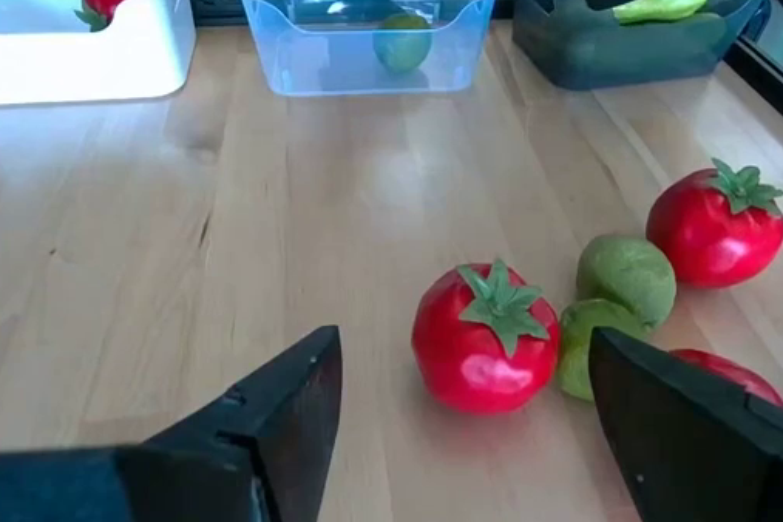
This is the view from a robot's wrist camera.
Which one is farther, camera-wise: the green fruit @ (626,275) or the tomato @ (485,331)? Answer: the green fruit
Check whether the tomato @ (485,331) measures more than 5 inches from side to side. Answer: no
